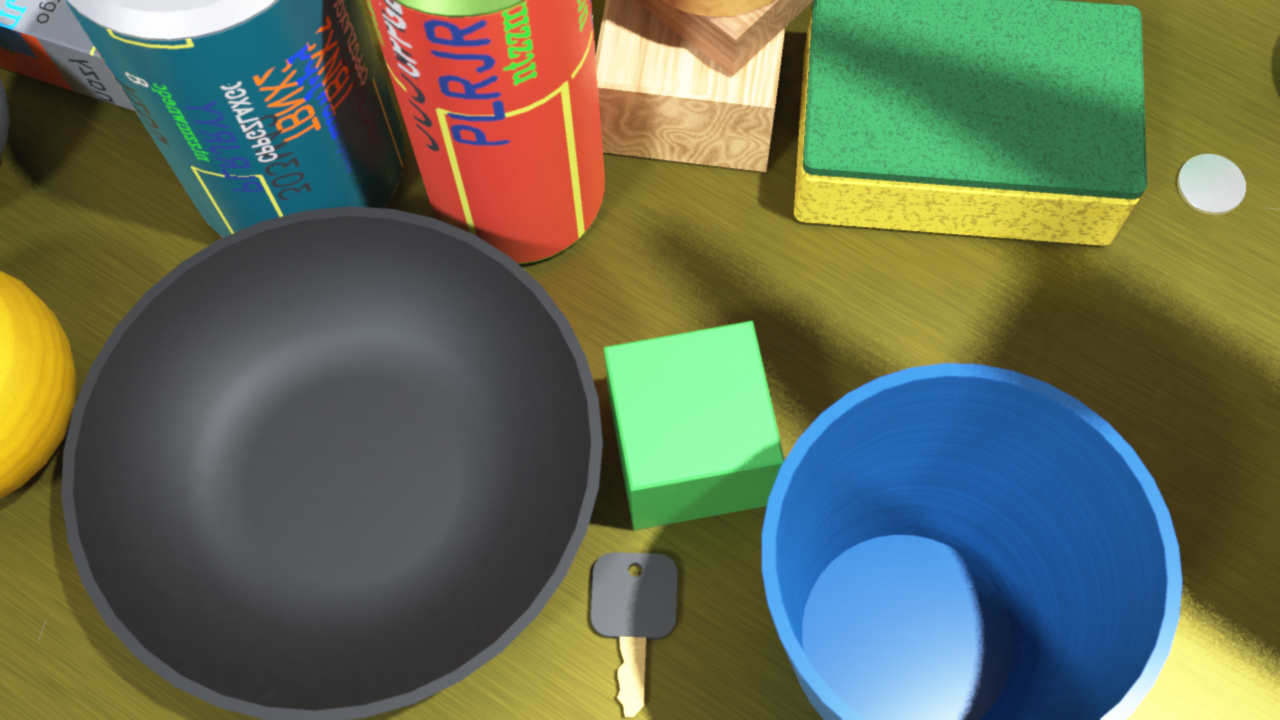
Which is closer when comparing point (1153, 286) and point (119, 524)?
point (119, 524)

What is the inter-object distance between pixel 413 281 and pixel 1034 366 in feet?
0.592

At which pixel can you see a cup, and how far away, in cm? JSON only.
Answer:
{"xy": [969, 554], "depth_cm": 39.9}

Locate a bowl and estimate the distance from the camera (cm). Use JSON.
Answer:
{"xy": [331, 464], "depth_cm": 41.4}

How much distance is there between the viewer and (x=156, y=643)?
0.372m

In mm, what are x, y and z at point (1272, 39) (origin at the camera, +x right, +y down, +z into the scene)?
(200, -101, 465)

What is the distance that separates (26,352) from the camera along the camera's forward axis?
0.379m

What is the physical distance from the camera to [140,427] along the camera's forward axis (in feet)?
1.325

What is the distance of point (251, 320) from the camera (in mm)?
419

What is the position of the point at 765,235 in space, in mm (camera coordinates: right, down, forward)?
(38, -37, 442)

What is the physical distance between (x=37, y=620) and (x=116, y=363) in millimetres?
74

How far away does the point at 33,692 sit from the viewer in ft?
1.297

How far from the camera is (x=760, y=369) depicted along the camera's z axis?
0.384 metres

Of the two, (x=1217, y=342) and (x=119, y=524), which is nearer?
(x=119, y=524)

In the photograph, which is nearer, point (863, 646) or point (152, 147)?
point (863, 646)

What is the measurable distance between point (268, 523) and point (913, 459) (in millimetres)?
177

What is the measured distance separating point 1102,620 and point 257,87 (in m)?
0.236

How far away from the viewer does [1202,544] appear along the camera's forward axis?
1.331 feet

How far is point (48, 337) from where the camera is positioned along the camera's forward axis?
0.389 metres
